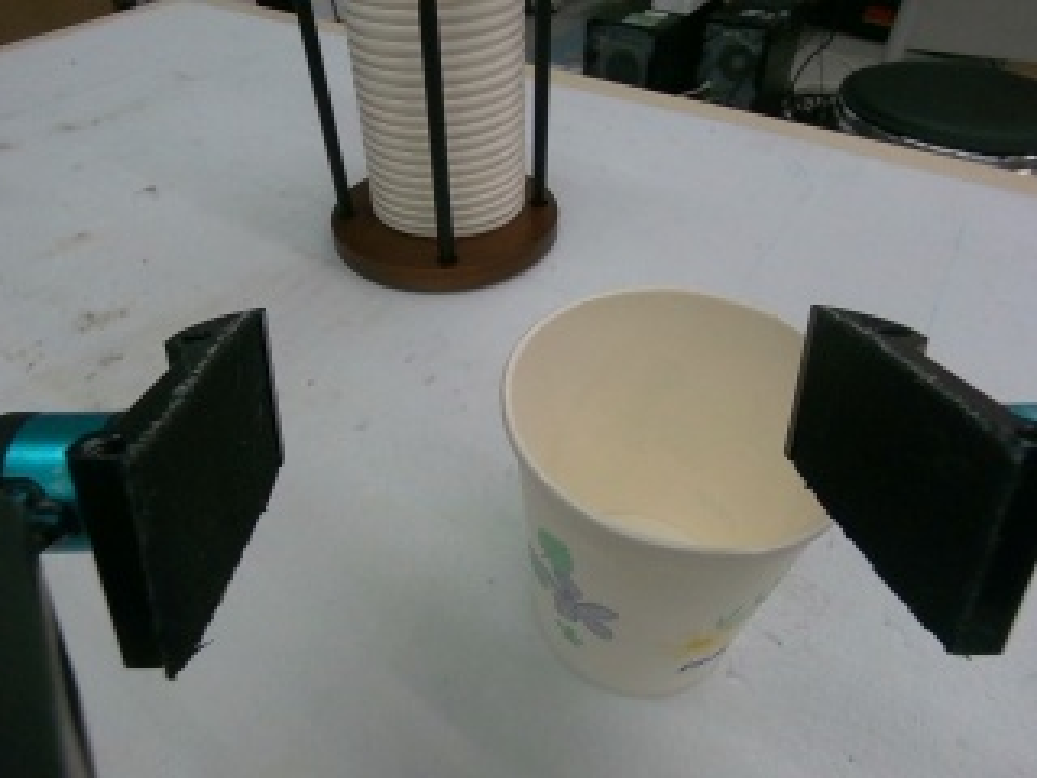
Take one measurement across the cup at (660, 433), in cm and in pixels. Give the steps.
Actual size ≈ 9.3 cm
Endpoints: (640, 289), (696, 681)
Apparent size = √((696 - 640)² + (681 - 289)²) = 396 px
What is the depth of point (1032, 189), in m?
0.348
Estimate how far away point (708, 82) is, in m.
1.613
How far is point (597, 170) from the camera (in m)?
0.377
